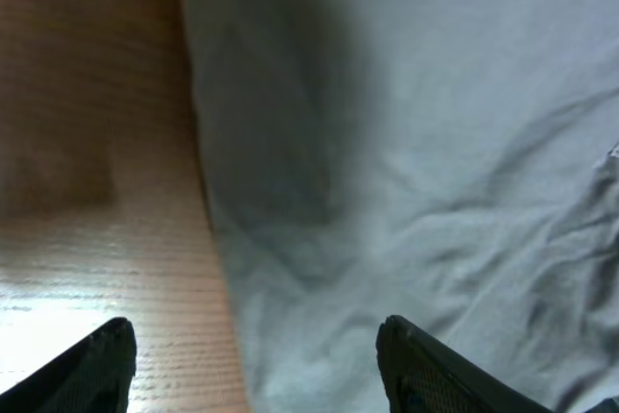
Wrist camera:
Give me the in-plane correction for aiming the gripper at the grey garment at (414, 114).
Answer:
2.6 inches right, then 1.4 inches up
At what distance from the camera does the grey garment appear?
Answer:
6.3 inches
